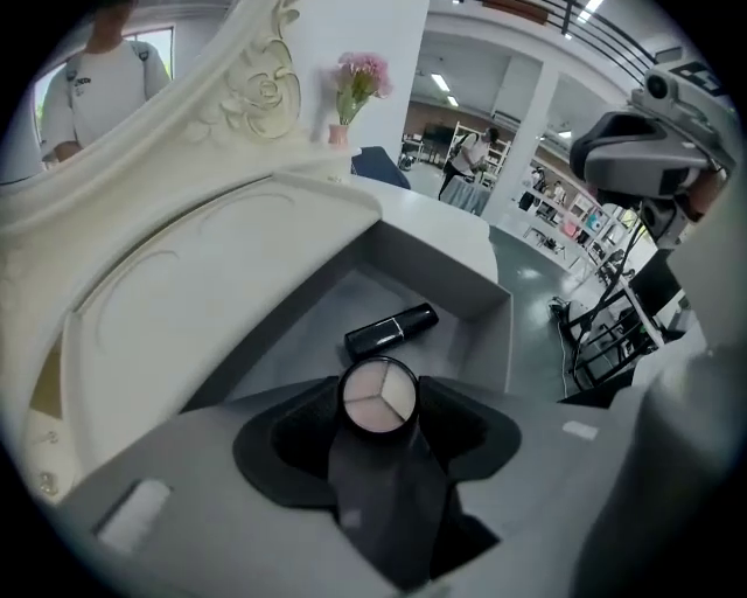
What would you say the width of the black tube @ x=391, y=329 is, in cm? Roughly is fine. ~2 cm
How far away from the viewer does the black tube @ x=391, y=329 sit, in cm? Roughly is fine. ~13 cm
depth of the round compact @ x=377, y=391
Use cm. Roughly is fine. ~9 cm
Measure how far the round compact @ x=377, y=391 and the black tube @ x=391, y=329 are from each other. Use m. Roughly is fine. ~0.05 m
